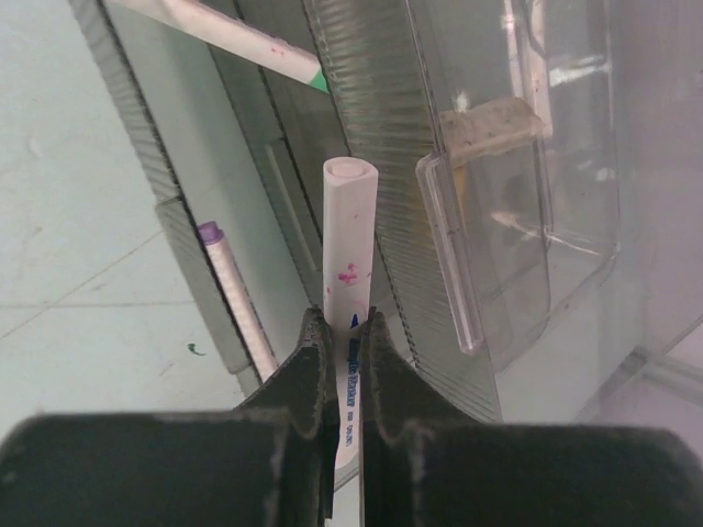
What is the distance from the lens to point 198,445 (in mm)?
32

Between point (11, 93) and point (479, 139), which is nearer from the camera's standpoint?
point (479, 139)

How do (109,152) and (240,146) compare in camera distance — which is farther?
(240,146)

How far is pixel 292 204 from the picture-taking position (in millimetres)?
228

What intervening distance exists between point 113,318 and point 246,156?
4.43 inches

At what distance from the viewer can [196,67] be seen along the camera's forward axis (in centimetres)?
24.1

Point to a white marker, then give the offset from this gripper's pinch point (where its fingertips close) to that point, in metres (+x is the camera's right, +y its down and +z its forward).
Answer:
[348, 243], offset (0.000, -0.022, -0.039)

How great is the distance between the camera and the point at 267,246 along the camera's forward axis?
0.940 ft

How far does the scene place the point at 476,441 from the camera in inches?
1.28

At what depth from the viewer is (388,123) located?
0.484ft

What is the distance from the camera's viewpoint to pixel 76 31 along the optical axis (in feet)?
0.691

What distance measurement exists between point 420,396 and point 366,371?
1.5 cm

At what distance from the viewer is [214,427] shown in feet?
0.108

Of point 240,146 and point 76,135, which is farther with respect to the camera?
point 240,146

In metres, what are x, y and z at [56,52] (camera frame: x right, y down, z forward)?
(-0.131, -0.094, 0.209)

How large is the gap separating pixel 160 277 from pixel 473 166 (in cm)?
17.4

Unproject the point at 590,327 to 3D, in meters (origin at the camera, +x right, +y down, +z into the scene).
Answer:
(0.254, 0.068, 0.500)

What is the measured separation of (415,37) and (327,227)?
2.31 inches
